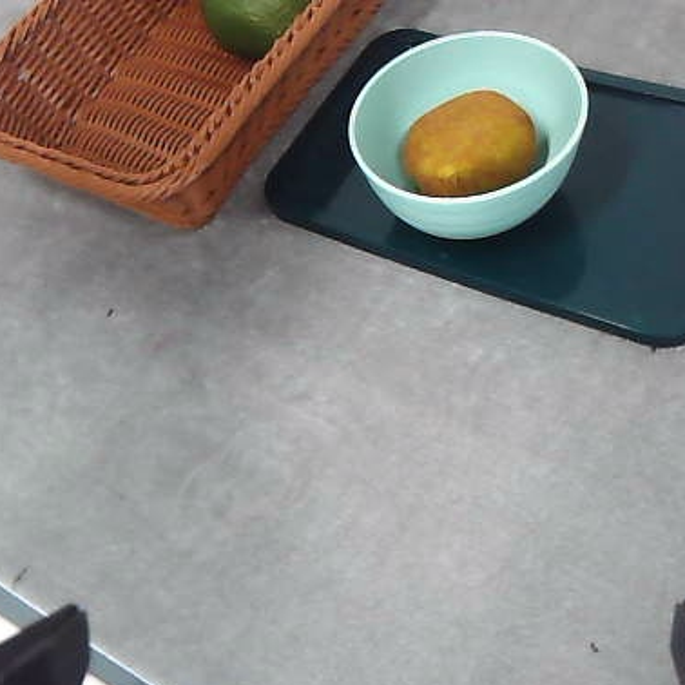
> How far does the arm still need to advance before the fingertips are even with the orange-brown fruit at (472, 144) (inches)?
13.5 inches
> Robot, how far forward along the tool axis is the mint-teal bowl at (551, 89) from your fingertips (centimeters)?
35.8 centimeters
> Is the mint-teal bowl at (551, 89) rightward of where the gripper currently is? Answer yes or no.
yes
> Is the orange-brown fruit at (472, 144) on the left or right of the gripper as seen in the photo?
right
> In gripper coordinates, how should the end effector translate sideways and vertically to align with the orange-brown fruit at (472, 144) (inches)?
right 1.8 inches, up 2.3 inches
